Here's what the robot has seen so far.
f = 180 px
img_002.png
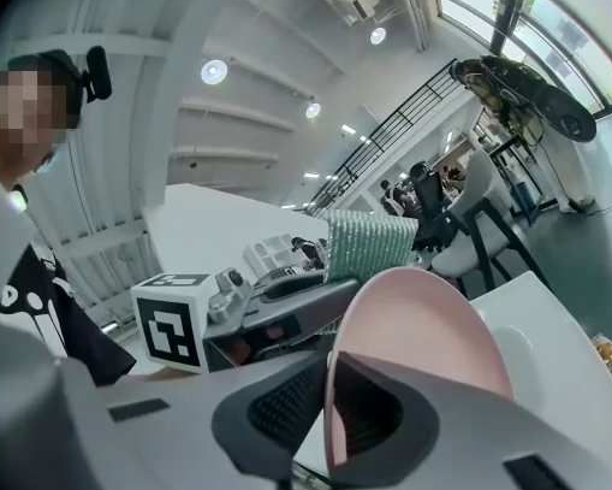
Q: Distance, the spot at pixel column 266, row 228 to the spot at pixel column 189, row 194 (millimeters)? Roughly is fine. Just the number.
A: 1523
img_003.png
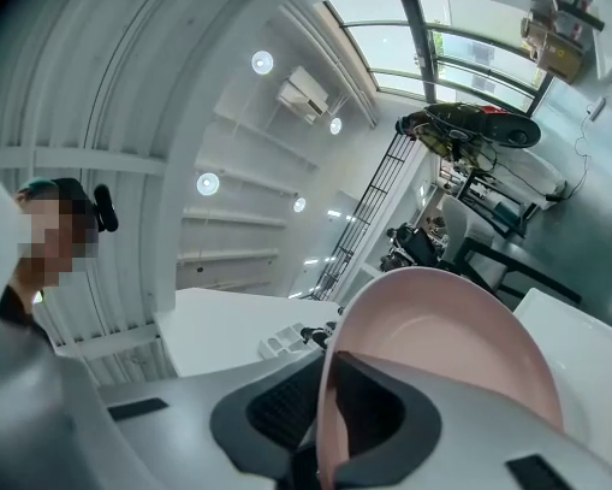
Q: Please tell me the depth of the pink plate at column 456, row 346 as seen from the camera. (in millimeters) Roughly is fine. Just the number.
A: 122
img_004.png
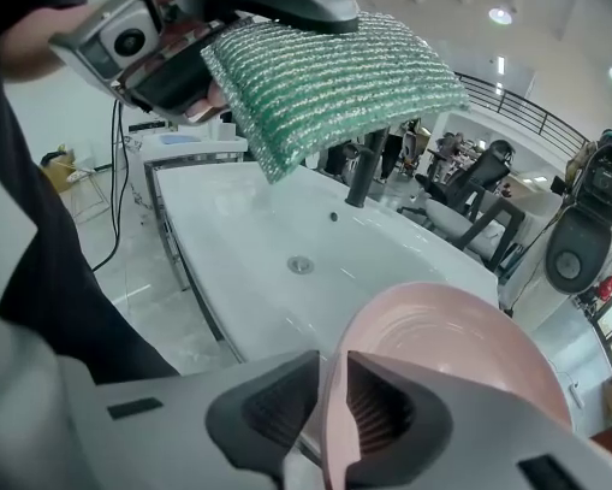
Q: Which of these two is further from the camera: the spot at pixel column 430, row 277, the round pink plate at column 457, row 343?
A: spot at pixel column 430, row 277
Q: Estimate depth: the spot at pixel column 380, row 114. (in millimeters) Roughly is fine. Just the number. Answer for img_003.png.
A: 5228
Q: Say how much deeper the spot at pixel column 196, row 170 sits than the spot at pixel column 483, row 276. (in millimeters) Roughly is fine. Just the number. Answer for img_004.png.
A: 172
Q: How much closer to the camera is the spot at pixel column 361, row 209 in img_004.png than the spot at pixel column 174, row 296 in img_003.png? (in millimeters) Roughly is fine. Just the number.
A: 1304
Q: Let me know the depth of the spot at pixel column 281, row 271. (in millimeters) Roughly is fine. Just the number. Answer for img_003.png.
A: 7169
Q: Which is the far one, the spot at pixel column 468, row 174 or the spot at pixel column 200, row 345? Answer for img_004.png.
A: spot at pixel column 468, row 174
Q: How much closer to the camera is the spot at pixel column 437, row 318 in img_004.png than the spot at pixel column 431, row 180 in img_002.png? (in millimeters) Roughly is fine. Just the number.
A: 1259
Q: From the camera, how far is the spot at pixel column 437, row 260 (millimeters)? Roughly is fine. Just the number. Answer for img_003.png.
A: 1469
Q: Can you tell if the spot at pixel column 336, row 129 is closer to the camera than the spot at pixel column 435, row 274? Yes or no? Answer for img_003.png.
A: no
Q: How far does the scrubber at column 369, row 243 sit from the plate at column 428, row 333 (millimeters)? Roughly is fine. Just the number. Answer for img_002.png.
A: 104
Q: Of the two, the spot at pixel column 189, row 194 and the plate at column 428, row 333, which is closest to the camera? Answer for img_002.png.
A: plate at column 428, row 333
